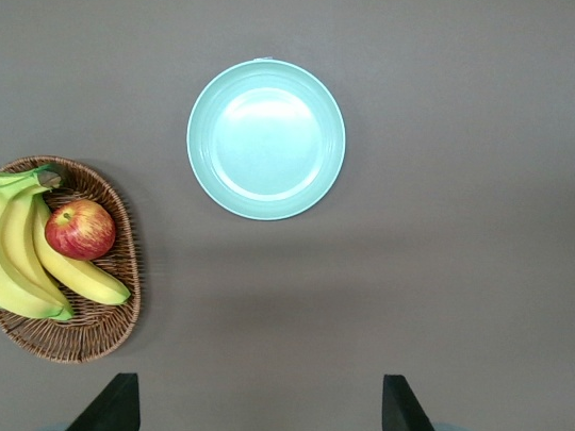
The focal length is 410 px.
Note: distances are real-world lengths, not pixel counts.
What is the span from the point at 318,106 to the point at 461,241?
26.4 cm

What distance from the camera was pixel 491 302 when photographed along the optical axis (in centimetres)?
57.2

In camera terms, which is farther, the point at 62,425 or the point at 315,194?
the point at 62,425

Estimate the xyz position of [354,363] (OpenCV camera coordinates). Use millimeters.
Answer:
(96, 213, 586)

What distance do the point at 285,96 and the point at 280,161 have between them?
82 mm

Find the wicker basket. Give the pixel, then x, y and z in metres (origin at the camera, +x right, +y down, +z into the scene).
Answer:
(83,340), at (-0.284, 0.174, 0.567)

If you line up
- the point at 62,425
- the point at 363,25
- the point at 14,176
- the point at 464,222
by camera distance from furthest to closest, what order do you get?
the point at 62,425, the point at 464,222, the point at 363,25, the point at 14,176

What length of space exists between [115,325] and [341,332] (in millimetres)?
313

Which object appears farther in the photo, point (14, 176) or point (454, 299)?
point (454, 299)

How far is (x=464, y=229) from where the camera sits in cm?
55.7

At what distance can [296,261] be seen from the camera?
0.563 m

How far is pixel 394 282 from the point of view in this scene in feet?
1.863

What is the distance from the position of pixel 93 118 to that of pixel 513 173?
556mm

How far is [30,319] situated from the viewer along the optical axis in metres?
0.558

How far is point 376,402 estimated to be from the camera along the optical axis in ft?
1.952

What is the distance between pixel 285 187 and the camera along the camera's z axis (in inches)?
21.33

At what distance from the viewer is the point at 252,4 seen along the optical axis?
51.5cm

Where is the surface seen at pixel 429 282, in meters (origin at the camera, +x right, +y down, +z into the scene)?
(0.197, 0.093, 0.568)

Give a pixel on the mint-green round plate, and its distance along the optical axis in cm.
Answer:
(267, 138), 53.4 cm
